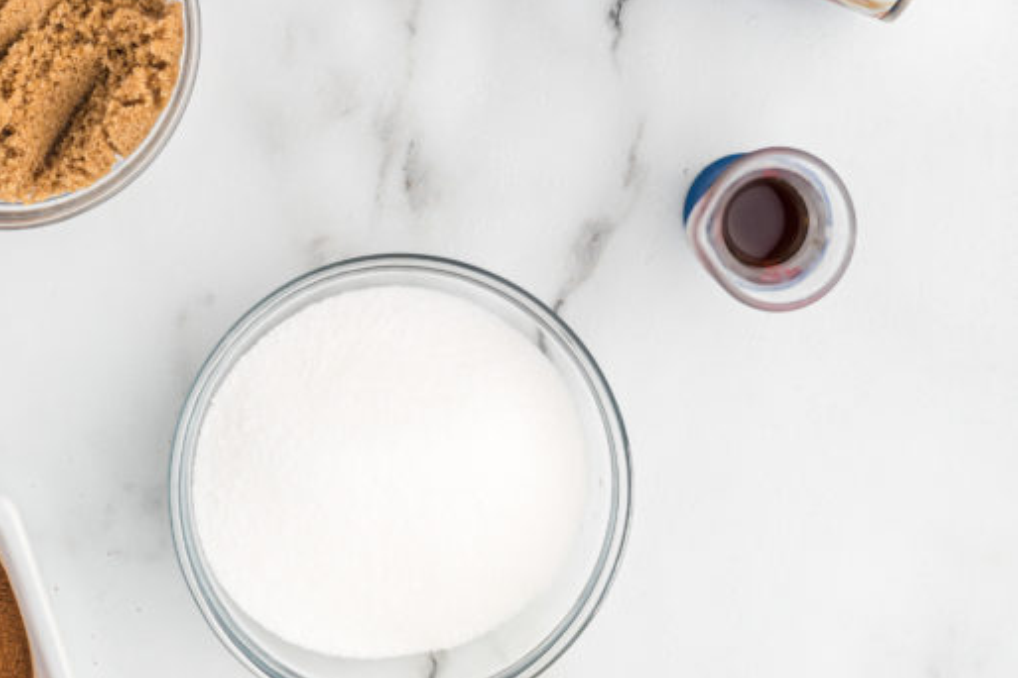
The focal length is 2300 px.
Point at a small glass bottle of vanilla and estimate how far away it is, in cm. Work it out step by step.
Pixel: (772, 226)
Edges: (693, 183), (846, 270)
Size in pixels = √((846 − 693)² + (270 − 183)²) = 176 px
Actual size ≈ 4.0 cm
Depth = focal length × actual size / size in pixels = 2300 × 4.0 / 176 = 52.3 cm
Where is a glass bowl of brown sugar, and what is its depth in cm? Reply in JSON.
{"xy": [4, 32], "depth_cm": 49.9}
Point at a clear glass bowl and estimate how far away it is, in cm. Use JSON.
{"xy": [505, 643], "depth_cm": 53.6}
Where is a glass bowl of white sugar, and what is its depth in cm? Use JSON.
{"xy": [399, 488], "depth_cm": 50.5}
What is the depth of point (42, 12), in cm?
50.2
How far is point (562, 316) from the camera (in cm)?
54.5
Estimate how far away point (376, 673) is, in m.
0.535
